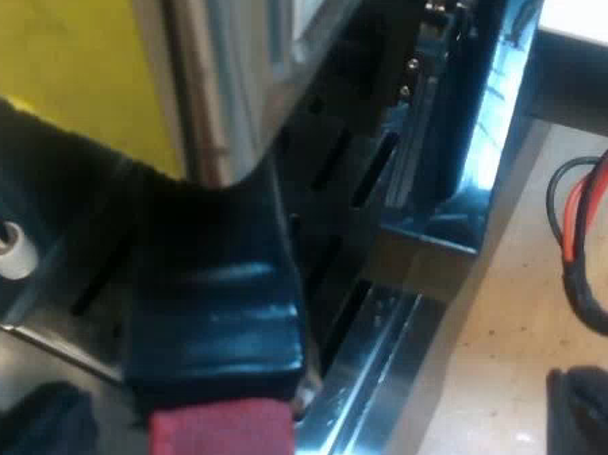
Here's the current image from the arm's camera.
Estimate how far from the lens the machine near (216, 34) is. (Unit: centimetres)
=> 7.1 cm
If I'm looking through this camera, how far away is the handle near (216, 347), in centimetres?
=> 10.0 cm
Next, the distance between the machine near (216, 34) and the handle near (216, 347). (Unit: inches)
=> 1.7 in
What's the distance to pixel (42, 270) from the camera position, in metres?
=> 0.274 m
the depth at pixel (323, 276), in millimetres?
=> 275 mm
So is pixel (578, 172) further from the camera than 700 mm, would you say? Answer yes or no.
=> no
